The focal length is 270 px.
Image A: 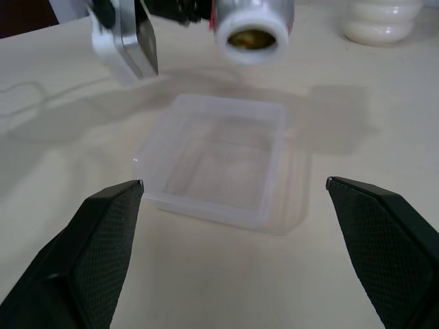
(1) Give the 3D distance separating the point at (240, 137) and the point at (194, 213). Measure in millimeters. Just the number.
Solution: 102
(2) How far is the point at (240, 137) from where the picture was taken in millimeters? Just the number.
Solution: 273
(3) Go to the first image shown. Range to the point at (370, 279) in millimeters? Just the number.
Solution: 76
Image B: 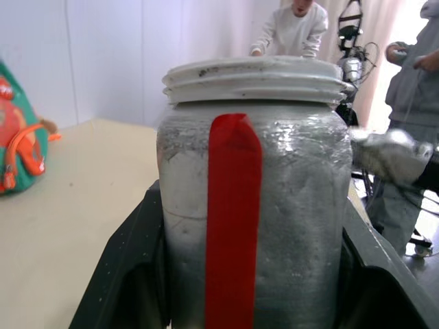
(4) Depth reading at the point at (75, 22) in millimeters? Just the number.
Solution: 702
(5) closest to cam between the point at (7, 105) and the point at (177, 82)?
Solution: point at (177, 82)
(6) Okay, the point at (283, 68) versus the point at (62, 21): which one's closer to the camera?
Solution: point at (283, 68)
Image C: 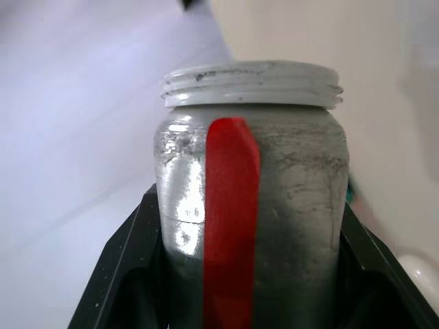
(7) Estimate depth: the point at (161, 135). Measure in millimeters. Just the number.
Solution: 64
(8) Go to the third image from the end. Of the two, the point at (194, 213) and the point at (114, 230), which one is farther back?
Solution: point at (194, 213)
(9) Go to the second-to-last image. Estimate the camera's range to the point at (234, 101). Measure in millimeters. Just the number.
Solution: 60
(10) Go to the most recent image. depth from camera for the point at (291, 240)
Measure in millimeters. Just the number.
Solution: 56
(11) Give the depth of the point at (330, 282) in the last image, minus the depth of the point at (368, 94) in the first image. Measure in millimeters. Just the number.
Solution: -255
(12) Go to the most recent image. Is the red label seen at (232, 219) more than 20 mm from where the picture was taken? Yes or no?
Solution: yes
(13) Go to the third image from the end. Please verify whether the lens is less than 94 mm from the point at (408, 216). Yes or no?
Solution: yes
